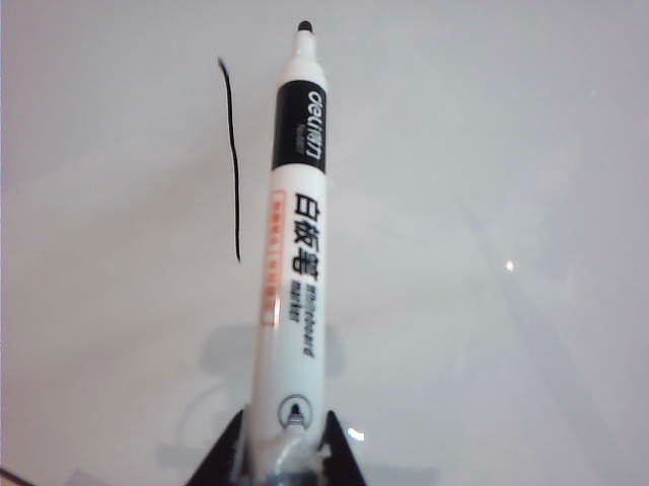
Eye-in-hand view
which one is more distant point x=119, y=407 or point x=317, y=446 point x=119, y=407
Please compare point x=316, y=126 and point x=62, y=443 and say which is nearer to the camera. point x=316, y=126
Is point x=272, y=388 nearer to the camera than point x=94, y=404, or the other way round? point x=272, y=388
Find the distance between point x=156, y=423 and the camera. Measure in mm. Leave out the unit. 410
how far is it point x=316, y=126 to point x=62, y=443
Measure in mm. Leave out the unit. 493
